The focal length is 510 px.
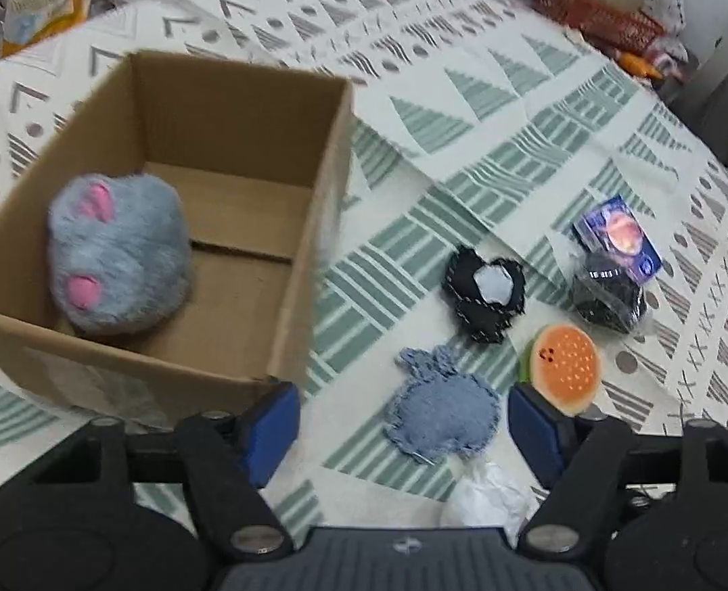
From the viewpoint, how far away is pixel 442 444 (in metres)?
0.254

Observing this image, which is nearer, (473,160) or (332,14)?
(473,160)

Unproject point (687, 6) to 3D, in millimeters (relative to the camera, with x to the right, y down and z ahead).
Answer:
(634, -574, 724)

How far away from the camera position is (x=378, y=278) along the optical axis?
31.1cm

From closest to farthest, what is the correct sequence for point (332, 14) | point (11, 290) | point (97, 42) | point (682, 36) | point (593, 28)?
point (11, 290) < point (97, 42) < point (332, 14) < point (593, 28) < point (682, 36)

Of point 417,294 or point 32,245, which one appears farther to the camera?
point 417,294

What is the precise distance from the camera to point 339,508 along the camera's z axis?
9.14 inches

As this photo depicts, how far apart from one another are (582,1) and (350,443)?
610 mm

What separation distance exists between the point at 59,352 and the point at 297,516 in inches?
5.19

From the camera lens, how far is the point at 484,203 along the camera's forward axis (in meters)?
0.354

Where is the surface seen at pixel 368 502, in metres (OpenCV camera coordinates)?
(0.001, 0.103, 0.237)

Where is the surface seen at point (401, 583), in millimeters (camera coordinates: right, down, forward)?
(4, 35, 54)

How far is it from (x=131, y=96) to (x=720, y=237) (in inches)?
20.38

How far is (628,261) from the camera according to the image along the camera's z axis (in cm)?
33.1

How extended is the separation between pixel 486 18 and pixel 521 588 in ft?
2.008

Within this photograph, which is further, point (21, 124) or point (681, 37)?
point (681, 37)

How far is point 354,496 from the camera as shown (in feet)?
0.778

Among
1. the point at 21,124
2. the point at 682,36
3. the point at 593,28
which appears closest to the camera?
the point at 21,124

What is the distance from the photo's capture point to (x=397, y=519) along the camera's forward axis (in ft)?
0.771

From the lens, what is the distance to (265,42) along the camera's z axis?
1.405 feet

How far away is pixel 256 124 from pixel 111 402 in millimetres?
188

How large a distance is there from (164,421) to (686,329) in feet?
1.230

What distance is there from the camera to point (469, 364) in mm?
291
